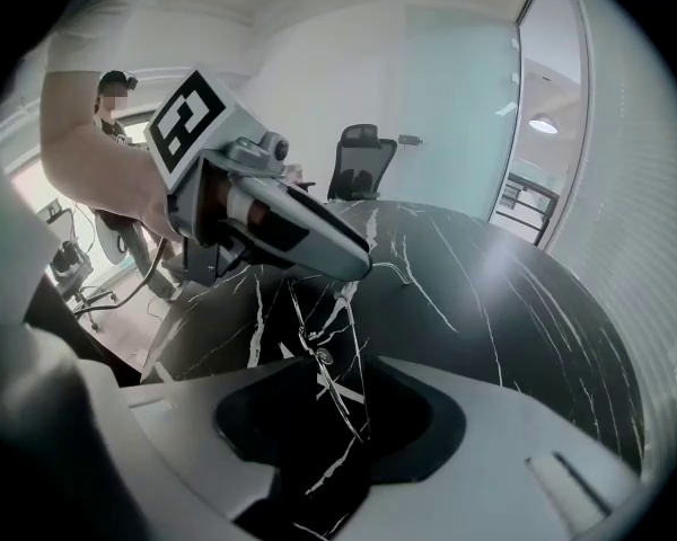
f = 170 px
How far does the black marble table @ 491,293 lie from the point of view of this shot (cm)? 17.9 cm.
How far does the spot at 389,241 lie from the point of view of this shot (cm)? 28.2 cm.
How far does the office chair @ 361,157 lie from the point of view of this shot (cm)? 119.0 cm.
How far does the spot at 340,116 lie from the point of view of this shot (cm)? 131.1 cm.
